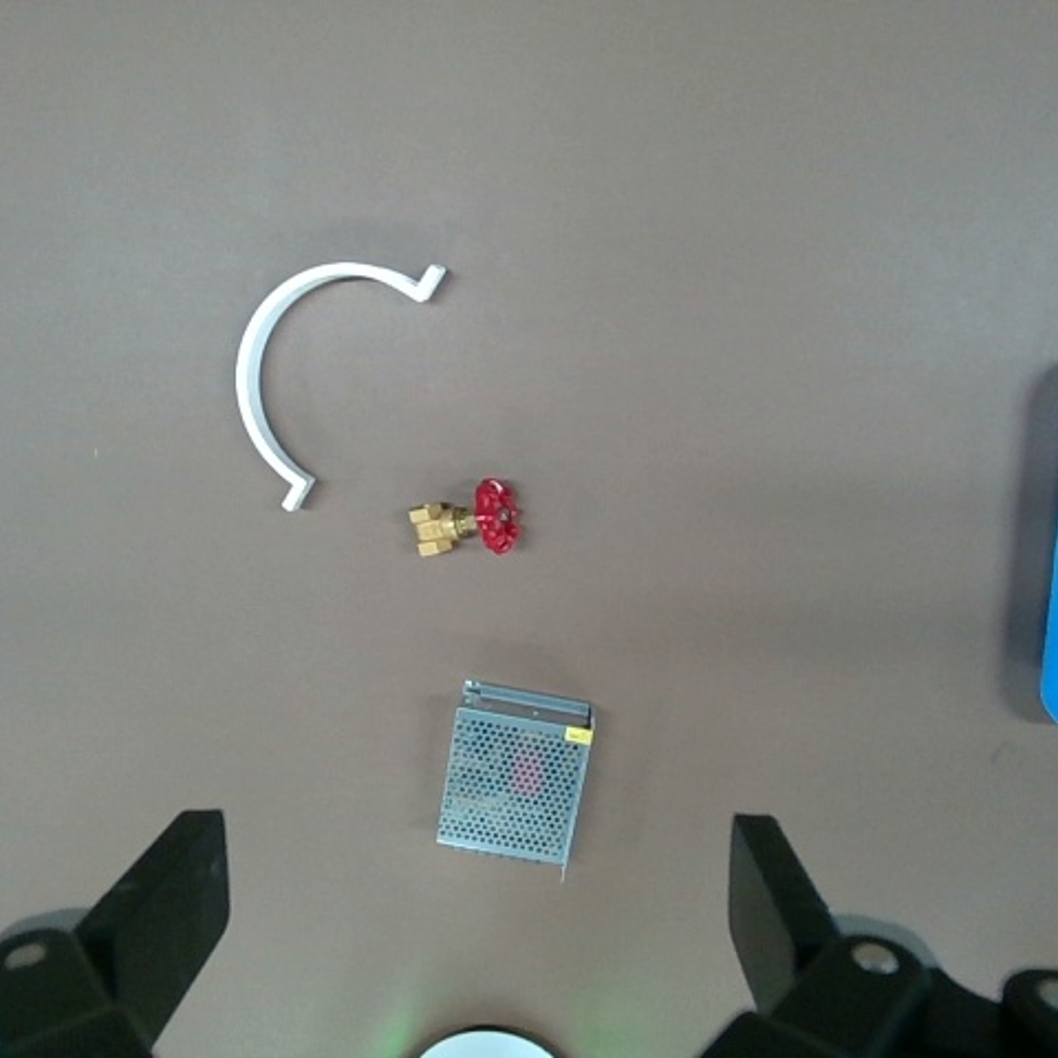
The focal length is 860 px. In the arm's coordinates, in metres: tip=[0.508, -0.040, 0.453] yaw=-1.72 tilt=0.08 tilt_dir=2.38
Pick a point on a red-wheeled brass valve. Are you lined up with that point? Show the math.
Red-wheeled brass valve: at (470, 521)
Where the gripper would land: (548, 524)
Error right in the picture ≈ -0.054 m
Error up in the picture ≈ 0.005 m
Picture right, in the arm's axes = (cos(yaw), sin(yaw)) = (cos(-1.72), sin(-1.72)) = (-0.149, -0.989)
Picture up, in the arm's axes = (-sin(yaw), cos(yaw)) = (0.989, -0.149)
Move = error right * picture right + error up * picture up = -0.054 * (-0.149, -0.989) + 0.005 * (0.989, -0.149) = (0.013, 0.053) m
Target = tip + move = (0.508, -0.040) + (0.013, 0.053) = (0.521, 0.013) m
Distance to move = sqrt(0.013^2 + 0.053^2) = 0.055 m
Lined up (within 0.02 m)? 0.055 >= 0.02, so no
